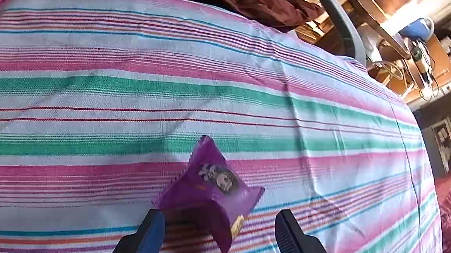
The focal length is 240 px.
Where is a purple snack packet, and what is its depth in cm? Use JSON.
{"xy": [211, 190], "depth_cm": 12.7}
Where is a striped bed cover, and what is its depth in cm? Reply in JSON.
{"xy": [70, 82], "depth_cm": 13.5}
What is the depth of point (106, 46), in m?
0.157
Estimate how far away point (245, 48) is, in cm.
22.8
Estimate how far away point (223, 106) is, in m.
0.188
